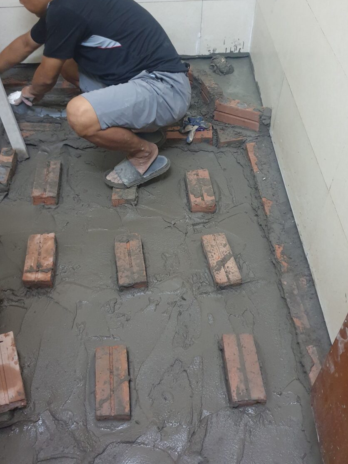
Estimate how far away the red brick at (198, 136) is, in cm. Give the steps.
Opposite edges: (166, 134), (212, 134)
Real size ≈ 19.9 cm
Size in pixels = 212 − 166 = 46 px
Focal length ≈ 480 px
Depth = focal length × real size / size in pixels = 480 × 19.9 / 46 = 207.7 cm
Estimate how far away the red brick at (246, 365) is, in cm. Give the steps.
Opposite edges: (238, 335), (249, 405)
Real size ≈ 20.7 cm
Size in pixels = √((249 − 238)² + (405 − 335)²) = 71 px
Depth = focal length × real size / size in pixels = 480 × 20.7 / 71 = 139.9 cm
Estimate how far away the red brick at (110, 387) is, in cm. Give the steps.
Opposite edges: (111, 346), (113, 419)
Real size ≈ 22.3 cm
Size in pixels = √((113 − 111)² + (419 − 346)²) = 73 px
Depth = focal length × real size / size in pixels = 480 × 22.3 / 73 = 146.6 cm
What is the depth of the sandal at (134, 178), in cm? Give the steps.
Opposite edges: (106, 176), (169, 168)
Real size ≈ 26.5 cm
Size in pixels = √((169 − 106)² + (176 − 168)²) = 64 px
Depth = focal length × real size / size in pixels = 480 × 26.5 / 64 = 198.8 cm
